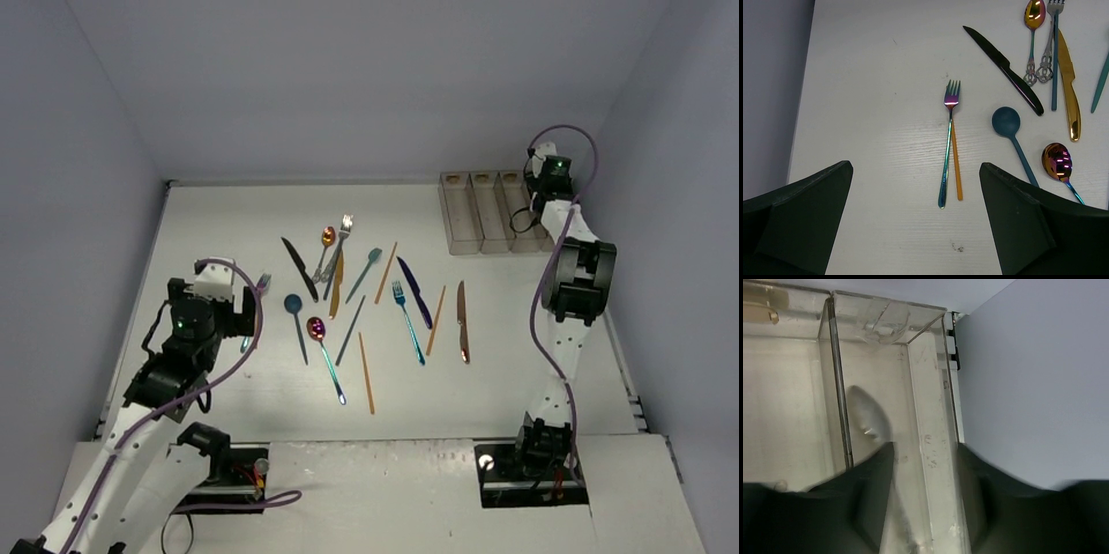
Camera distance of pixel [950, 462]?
The camera is 232mm from pixel [950, 462].
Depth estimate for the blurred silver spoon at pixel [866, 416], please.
Depth: 178mm.
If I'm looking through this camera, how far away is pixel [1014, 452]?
Approximately 225mm.
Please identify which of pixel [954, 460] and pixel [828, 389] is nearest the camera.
Pixel [828, 389], it seems.
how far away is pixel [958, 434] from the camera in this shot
It's 261mm away.
